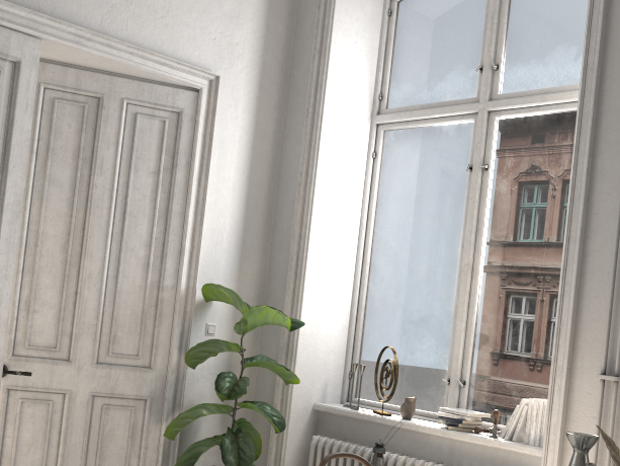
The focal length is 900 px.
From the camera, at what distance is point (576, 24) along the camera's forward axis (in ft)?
17.2

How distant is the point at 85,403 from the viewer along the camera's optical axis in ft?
17.2

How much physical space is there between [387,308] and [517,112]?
1468 mm

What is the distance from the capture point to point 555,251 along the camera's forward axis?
16.7 ft

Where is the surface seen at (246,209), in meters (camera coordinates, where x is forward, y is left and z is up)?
(5.87, 0.42, 0.15)

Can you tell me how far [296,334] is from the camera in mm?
5701

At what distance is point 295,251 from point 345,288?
46 centimetres

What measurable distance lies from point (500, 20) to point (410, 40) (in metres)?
0.71

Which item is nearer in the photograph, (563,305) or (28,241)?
(563,305)

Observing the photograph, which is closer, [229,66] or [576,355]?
[576,355]

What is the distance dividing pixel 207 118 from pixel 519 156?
190 centimetres

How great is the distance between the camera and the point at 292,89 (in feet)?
20.0

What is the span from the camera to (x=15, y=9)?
471 centimetres

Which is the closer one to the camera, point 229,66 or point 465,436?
point 465,436

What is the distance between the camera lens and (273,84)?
603 centimetres

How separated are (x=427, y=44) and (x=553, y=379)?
254cm

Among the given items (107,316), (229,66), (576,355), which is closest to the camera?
(576,355)

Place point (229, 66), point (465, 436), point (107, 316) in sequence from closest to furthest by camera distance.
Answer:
point (465, 436)
point (107, 316)
point (229, 66)

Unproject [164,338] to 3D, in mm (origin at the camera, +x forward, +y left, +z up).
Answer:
(5436, 893, -647)

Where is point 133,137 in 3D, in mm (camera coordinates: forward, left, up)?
(5459, 1076, 579)

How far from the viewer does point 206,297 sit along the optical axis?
5.54 meters

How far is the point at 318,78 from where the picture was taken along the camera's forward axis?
5.91m

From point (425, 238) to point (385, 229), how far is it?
0.34 metres
